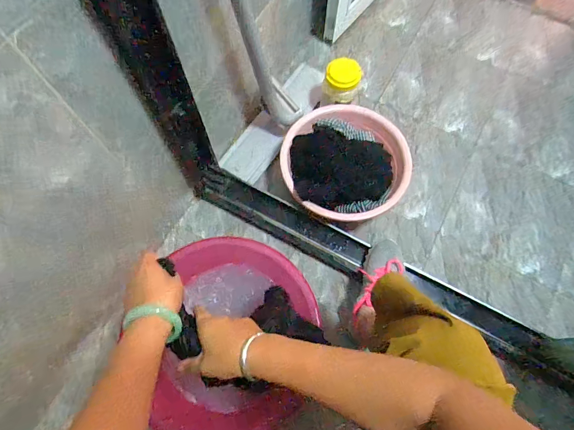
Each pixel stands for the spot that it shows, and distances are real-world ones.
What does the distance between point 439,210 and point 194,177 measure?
2.125 ft

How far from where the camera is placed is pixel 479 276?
2.880 ft

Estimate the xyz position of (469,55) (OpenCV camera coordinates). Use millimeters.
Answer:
(631, -553, 1205)

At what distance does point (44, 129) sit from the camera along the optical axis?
1.445 feet

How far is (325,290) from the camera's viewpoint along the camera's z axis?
0.856 meters

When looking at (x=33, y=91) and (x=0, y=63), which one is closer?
(x=0, y=63)

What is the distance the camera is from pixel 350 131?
840 mm

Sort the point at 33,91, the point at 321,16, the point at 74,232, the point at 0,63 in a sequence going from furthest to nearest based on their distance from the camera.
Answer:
1. the point at 321,16
2. the point at 74,232
3. the point at 33,91
4. the point at 0,63

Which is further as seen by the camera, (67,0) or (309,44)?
(309,44)

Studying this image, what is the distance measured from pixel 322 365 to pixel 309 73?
918 mm

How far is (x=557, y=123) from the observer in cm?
104.3

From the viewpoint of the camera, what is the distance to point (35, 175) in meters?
0.460

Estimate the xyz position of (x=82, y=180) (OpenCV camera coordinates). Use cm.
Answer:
(-31.8, -5.3, 54.1)

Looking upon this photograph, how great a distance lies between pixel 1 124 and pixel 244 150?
0.603 metres

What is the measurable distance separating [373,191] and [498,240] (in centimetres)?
36.7

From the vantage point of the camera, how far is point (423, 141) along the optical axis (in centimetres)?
98.7

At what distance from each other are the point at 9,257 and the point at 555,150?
52.29 inches

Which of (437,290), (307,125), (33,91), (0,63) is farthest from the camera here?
(307,125)

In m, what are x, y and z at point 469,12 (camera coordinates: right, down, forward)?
(0.594, -0.661, 1.132)

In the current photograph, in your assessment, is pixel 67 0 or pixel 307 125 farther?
pixel 307 125

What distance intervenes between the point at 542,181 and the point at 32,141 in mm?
1145

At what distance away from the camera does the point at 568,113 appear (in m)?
1.021

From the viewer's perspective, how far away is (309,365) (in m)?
0.382
